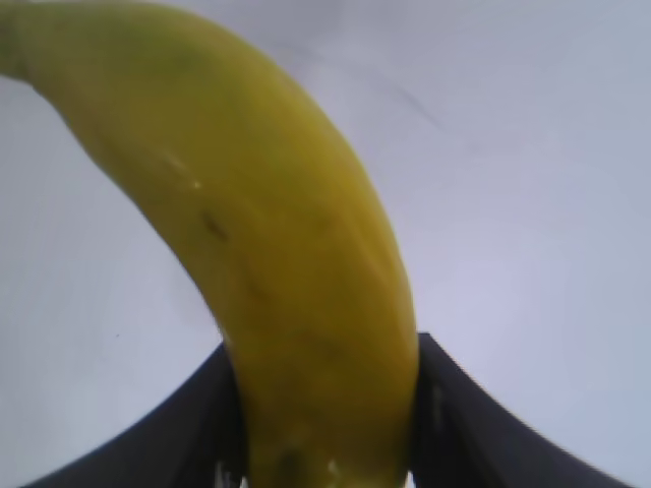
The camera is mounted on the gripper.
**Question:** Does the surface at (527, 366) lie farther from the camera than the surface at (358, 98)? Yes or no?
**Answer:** Yes

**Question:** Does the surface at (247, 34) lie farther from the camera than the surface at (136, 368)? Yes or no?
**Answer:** No

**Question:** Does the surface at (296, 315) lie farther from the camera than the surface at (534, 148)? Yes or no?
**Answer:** No

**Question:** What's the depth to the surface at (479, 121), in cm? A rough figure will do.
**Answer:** 25

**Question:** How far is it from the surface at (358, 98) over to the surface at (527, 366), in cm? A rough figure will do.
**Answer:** 17

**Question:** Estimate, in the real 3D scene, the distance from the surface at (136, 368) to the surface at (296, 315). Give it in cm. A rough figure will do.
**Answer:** 22

